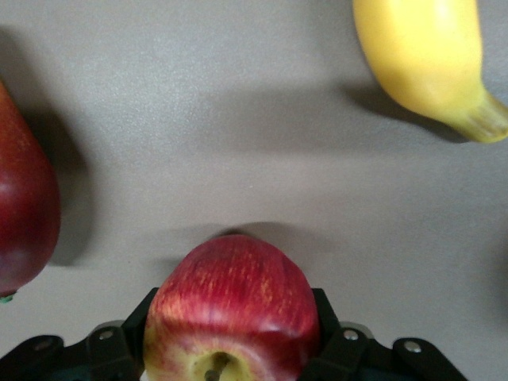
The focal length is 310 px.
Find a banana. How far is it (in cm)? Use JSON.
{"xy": [421, 44], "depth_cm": 10.7}
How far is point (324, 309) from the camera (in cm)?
13.1
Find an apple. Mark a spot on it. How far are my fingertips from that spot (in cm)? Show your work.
Where the fingertips would meet: at (237, 310), depth ≈ 16.4 cm
Apple: at (232, 317), depth ≈ 10.7 cm
Ahead = object depth - fingertip depth = 10.7 - 16.4 = -5.7 cm
Right of the fingertips ≈ 0.2 cm
Down from the fingertips ≈ -1.9 cm
Distance = sqrt(ahead^2 + right^2 + down^2) = sqrt((-5.7)^2 + 0.2^2 + (-1.9)^2) = 6.0 cm
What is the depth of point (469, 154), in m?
0.145
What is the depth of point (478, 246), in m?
0.157
